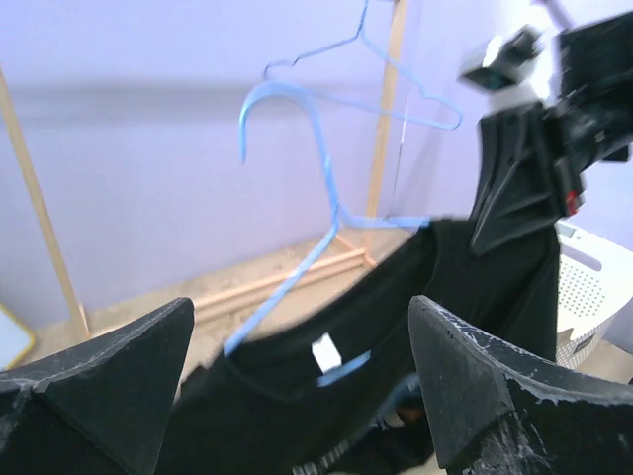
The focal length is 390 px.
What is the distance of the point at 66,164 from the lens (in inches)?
24.68

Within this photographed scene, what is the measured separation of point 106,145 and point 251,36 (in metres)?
0.335

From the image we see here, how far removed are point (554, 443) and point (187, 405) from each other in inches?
10.27

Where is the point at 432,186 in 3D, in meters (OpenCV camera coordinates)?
(0.305, -0.149, 1.052)

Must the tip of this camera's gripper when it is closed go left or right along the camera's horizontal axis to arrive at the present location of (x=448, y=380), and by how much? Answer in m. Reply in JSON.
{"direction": "right", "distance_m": 0.042}

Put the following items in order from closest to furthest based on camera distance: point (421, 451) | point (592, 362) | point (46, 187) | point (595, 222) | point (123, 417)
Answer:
point (123, 417) < point (421, 451) < point (46, 187) < point (592, 362) < point (595, 222)

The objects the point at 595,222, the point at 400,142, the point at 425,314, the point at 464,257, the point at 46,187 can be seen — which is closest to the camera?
the point at 425,314

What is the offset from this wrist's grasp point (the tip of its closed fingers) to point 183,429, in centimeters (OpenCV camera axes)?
(-9.0, 10.9, 12.2)

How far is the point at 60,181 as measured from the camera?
0.631 metres

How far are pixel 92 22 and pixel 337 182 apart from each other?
2.017 ft

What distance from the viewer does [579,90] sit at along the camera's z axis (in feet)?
1.097

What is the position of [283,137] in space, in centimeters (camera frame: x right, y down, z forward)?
(-8.5, -23.2, 86.0)

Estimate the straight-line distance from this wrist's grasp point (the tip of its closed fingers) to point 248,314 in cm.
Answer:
63.6

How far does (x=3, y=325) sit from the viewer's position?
1.992 ft

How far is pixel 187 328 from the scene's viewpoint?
0.141m

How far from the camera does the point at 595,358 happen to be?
709 mm

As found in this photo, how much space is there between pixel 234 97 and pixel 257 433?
0.646 metres

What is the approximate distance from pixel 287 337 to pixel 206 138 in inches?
22.79

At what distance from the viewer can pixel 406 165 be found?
3.642 feet

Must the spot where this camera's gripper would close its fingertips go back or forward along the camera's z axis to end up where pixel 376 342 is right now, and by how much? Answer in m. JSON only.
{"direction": "forward", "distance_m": 0.159}

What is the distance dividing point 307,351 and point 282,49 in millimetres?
679

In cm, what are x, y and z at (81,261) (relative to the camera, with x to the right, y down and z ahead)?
(-44.2, 3.8, 70.2)

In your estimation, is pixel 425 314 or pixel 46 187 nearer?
pixel 425 314

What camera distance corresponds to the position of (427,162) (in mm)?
1045

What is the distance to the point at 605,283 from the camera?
2.306 ft

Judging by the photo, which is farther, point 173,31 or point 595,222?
point 595,222

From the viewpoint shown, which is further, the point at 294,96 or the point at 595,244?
the point at 294,96
